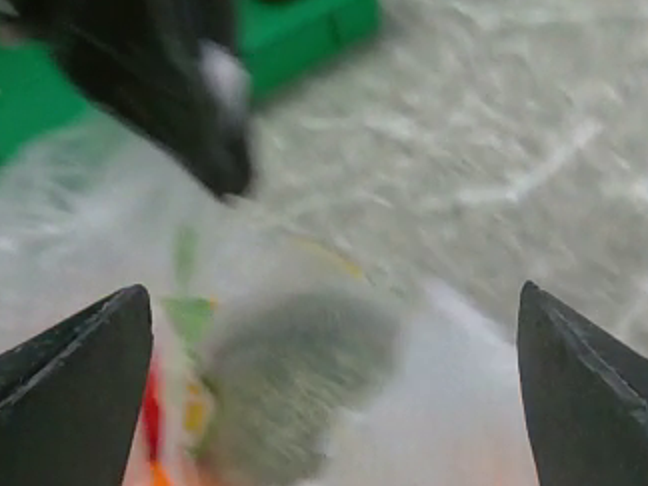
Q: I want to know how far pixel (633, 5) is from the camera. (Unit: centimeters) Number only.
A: 64.6
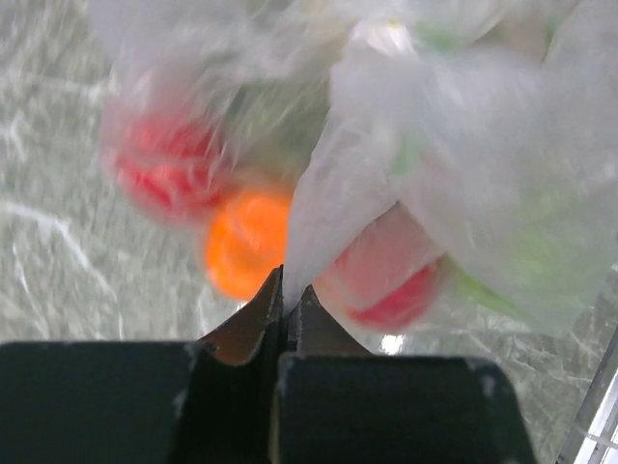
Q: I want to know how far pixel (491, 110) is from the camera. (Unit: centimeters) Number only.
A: 23.4
